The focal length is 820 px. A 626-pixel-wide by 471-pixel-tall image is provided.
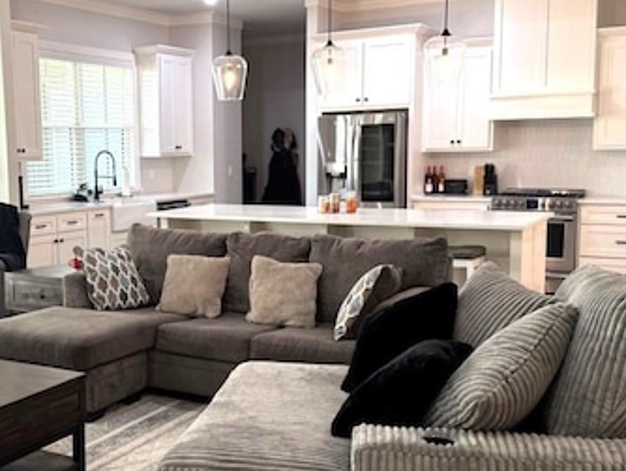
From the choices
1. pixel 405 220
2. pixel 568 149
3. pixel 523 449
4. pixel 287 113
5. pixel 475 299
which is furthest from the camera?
pixel 287 113

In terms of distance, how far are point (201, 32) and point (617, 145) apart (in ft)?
14.7

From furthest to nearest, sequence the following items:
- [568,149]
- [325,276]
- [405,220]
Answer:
1. [568,149]
2. [405,220]
3. [325,276]

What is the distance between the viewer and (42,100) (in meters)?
7.65

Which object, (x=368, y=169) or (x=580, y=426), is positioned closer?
(x=580, y=426)

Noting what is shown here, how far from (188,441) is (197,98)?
7.10m

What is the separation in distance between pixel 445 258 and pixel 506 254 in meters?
1.19

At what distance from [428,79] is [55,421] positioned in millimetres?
5807

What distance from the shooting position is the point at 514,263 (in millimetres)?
5287

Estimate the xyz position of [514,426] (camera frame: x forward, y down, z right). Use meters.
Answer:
(2.42, 0.54, 0.56)

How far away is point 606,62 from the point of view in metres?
7.40

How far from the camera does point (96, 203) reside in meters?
7.82

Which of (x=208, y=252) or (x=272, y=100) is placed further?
(x=272, y=100)

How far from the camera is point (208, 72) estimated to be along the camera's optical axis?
30.1 ft

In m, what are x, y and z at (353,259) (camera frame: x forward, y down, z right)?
(4.38, 0.13, 0.20)

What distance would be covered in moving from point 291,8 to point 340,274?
5.28 meters

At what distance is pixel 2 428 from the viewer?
2898 mm

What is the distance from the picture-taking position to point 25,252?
19.6ft

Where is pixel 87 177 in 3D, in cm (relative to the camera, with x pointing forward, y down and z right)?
(835, -61, -234)

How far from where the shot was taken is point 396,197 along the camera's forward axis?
26.3ft

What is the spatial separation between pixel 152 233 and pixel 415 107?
3.78 m

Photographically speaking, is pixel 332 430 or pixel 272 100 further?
pixel 272 100

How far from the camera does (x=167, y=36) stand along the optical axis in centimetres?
936
